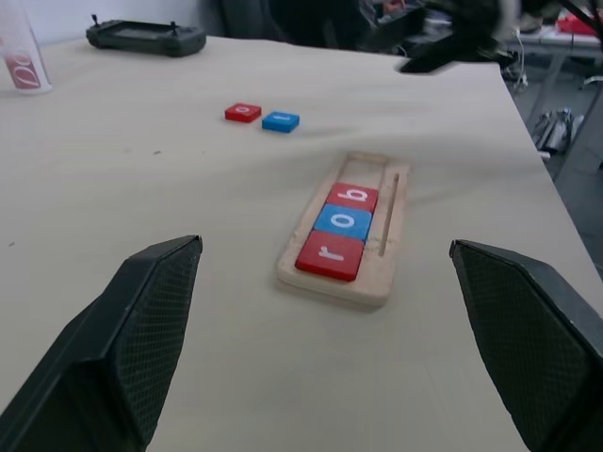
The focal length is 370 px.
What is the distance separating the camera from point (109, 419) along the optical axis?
61 mm

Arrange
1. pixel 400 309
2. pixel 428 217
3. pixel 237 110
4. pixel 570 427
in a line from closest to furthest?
pixel 570 427, pixel 400 309, pixel 428 217, pixel 237 110

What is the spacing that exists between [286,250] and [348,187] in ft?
0.261

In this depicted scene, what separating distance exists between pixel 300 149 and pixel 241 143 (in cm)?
5.8

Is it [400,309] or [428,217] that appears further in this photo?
[428,217]

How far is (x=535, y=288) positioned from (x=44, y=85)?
1.869 ft

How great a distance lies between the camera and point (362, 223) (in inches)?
9.35

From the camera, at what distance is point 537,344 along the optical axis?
6.7 cm

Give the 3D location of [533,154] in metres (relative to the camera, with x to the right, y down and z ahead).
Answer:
(0.231, -0.073, 0.370)

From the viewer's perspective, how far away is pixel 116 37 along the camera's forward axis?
641 millimetres

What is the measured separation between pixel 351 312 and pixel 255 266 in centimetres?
6.4

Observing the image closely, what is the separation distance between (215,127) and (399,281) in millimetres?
268

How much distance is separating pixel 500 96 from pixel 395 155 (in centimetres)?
28.8

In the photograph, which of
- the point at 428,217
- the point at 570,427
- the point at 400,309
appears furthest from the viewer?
the point at 428,217

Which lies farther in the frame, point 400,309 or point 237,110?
point 237,110

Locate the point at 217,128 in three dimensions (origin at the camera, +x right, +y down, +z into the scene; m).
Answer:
(-0.091, -0.104, 0.392)

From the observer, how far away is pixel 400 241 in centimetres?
25.1

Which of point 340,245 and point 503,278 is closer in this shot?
point 503,278

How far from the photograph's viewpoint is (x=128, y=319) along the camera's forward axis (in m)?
0.061

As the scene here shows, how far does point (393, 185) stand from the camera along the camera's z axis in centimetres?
29.3

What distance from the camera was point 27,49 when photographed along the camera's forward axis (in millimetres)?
428

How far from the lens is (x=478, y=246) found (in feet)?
0.300

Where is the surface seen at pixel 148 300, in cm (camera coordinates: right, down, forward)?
(-2.8, 1.3, 6.7)
